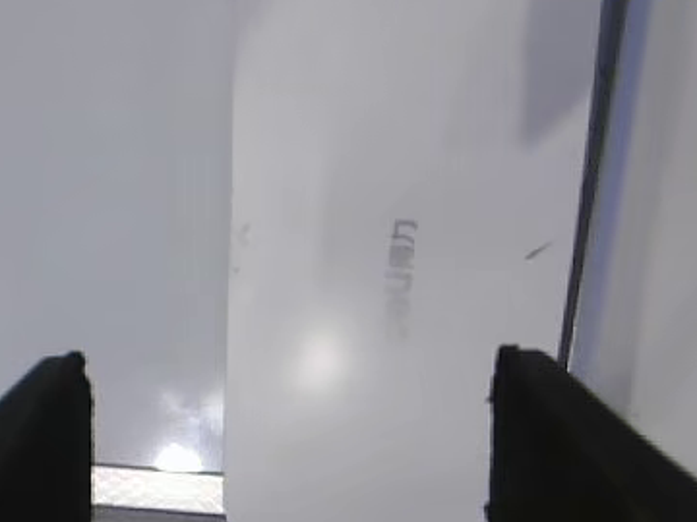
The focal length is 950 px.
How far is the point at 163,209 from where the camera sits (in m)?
0.202

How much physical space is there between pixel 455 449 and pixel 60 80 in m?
0.109

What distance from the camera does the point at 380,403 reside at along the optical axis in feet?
0.595

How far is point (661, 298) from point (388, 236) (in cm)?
8.3

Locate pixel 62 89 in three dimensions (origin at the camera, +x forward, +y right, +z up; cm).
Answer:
(19.3, -5.9, 3.6)

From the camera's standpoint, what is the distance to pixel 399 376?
7.05 inches

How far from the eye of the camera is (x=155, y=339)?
212 millimetres

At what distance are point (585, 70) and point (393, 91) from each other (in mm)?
33

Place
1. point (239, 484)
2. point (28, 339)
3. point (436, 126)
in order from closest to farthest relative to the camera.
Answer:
point (436, 126)
point (239, 484)
point (28, 339)

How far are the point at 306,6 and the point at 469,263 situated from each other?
0.176 ft

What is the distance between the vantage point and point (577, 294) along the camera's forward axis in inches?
8.00

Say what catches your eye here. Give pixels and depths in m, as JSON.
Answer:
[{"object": "eraser", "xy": [407, 213], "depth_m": 0.168}]

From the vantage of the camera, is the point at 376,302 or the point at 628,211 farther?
the point at 628,211

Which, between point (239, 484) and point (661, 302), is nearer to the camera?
point (239, 484)

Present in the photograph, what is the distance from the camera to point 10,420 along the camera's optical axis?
0.097m

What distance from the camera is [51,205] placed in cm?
20.2

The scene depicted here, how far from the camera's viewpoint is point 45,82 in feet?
0.632

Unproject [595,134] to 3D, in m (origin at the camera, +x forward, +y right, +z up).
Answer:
(0.193, 0.049, 0.026)
